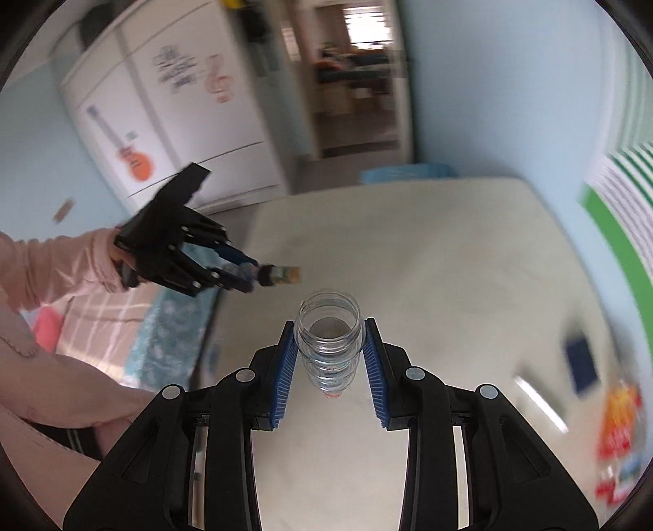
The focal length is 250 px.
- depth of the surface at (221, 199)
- The depth is 1613 millimetres.
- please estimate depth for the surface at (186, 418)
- Approximately 60 millimetres.
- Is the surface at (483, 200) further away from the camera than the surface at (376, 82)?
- No.
